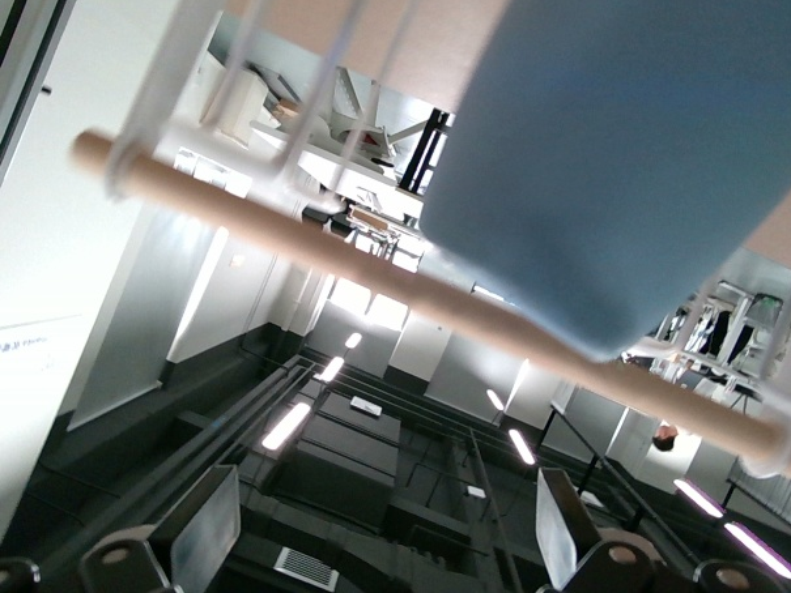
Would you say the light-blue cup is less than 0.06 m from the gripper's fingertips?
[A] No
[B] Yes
[A] No

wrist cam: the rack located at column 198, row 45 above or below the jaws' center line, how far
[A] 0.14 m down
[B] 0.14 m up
[B] 0.14 m up

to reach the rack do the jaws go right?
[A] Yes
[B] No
[B] No

